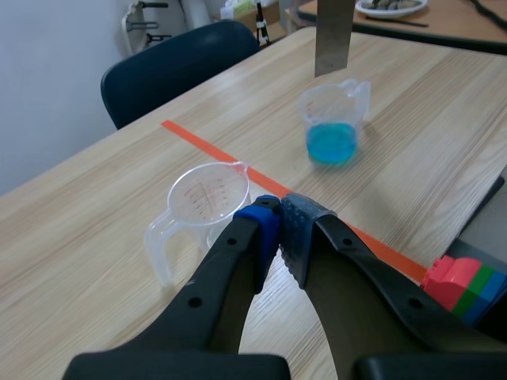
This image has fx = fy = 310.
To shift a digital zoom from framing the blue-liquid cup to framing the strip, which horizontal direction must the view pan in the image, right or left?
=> Right
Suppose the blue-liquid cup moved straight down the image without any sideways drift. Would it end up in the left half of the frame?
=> No
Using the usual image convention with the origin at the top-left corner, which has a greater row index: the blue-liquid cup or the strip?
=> The strip
